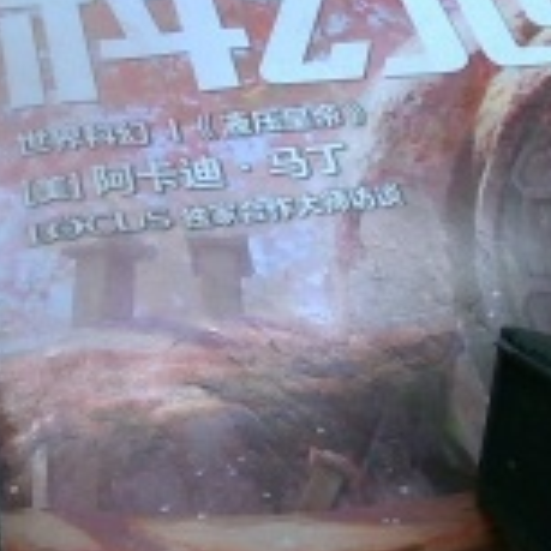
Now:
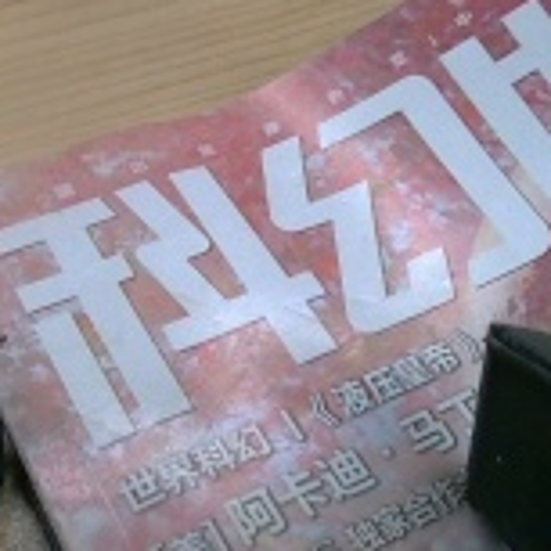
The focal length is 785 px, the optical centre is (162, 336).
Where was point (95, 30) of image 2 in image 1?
out of view
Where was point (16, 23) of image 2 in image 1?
out of view
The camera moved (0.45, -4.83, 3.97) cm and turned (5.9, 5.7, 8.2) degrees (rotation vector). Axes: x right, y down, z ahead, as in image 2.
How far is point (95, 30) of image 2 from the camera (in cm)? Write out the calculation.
Same point in image 1: out of view, so can't triangulate
Depth by eye ≈ 16.4 cm
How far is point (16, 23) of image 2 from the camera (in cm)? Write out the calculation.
Same point in image 1: out of view, so can't triangulate
Depth by eye ≈ 16.3 cm
